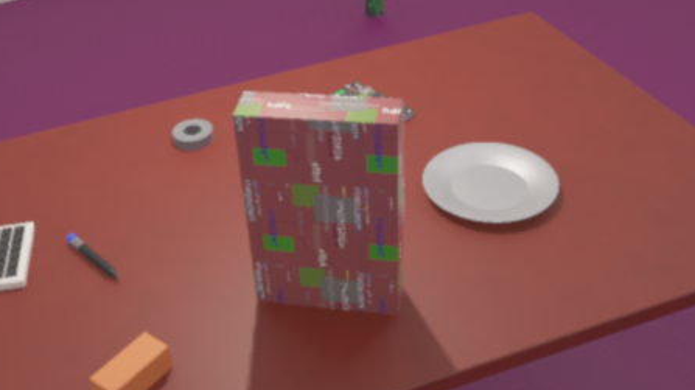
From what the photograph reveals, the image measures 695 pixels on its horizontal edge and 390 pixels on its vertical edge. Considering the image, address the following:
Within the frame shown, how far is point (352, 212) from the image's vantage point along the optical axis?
103.1 centimetres

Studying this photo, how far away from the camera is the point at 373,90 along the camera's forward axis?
1539 millimetres

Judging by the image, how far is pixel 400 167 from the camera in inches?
39.68

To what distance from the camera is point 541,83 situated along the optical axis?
5.115ft

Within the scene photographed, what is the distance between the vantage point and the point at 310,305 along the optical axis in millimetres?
1139

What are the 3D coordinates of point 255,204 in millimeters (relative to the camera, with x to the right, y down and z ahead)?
(-111, 11, 1048)

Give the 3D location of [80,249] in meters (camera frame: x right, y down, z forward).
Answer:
(-0.384, 0.079, 1.228)

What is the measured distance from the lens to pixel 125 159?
1421mm

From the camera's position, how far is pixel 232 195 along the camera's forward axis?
133.4 cm

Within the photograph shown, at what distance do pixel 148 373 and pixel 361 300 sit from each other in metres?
0.281

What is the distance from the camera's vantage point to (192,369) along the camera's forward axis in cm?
106.1

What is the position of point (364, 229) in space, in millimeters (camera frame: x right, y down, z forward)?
(20, 41, 1044)

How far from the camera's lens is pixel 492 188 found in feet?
4.325
